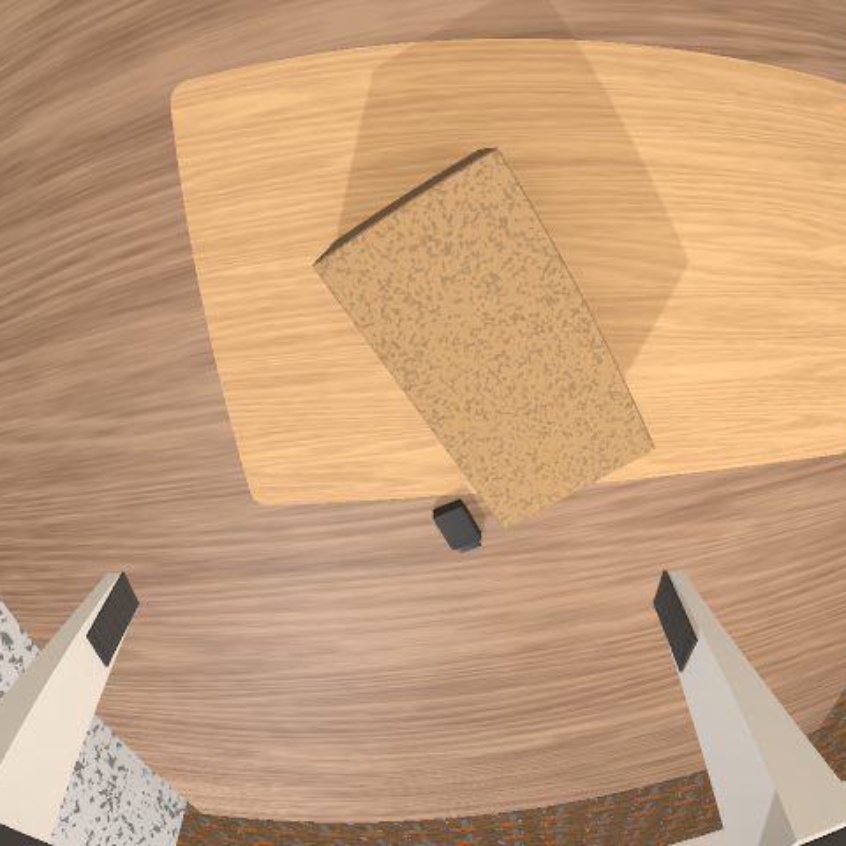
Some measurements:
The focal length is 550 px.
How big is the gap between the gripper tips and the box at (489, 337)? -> It measures 14.1 centimeters.
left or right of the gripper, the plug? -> Easy: right.
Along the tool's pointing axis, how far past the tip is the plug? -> 19.0 centimeters more.
